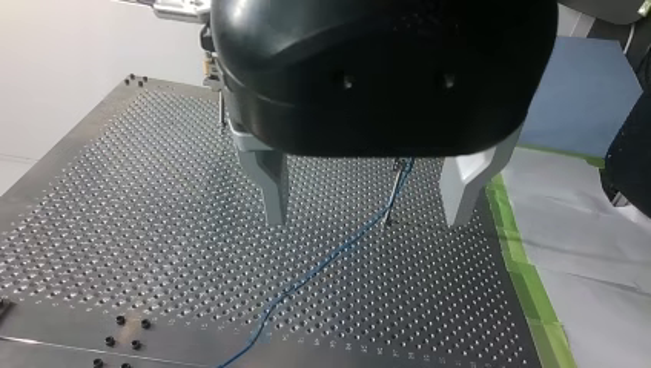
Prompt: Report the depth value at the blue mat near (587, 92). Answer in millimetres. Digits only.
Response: 1299

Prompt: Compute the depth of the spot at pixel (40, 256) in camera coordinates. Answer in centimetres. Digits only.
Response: 61.9

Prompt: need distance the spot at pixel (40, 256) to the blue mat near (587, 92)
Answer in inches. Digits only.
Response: 52.8

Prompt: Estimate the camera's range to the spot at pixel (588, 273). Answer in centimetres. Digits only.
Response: 77.9

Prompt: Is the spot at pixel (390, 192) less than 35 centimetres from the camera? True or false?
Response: false

